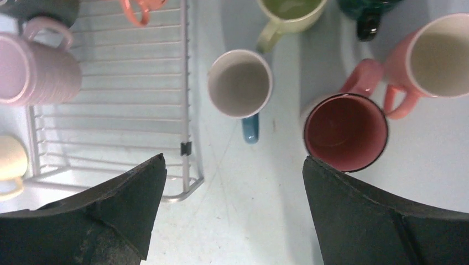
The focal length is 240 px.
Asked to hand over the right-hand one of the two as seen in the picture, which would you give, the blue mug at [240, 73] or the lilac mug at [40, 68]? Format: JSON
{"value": "the blue mug"}
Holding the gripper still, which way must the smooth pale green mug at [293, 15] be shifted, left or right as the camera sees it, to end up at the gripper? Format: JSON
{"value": "left"}
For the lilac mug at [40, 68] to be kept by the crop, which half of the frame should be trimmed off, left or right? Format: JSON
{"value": "right"}
